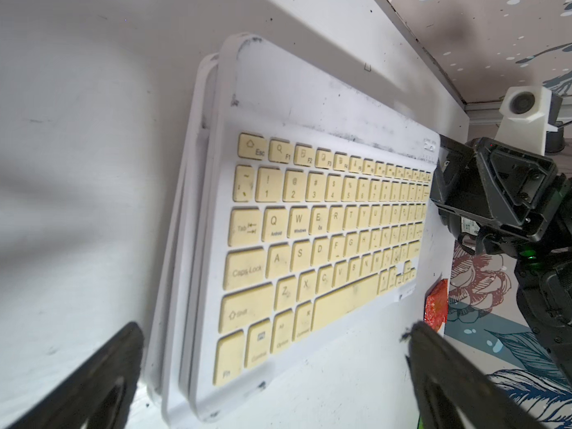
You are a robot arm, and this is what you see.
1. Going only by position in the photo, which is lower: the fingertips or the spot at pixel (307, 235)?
The fingertips
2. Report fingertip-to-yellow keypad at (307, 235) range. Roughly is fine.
About 59 millimetres
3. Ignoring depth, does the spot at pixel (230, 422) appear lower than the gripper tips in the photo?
Yes
